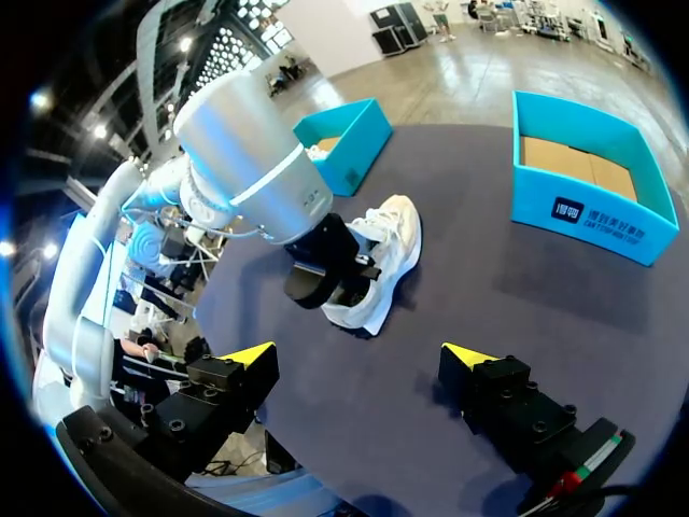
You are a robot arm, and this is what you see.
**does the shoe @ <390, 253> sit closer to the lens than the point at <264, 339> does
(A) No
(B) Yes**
(B)

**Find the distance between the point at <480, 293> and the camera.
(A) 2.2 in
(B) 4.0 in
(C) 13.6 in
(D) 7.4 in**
(C)

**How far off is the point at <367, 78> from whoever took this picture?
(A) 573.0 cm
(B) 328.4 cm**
(B)

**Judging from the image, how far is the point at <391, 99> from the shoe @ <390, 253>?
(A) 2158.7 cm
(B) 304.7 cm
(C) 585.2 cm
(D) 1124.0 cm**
(B)

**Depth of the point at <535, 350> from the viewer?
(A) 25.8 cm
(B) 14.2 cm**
(A)

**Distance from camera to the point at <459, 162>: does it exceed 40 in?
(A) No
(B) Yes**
(A)

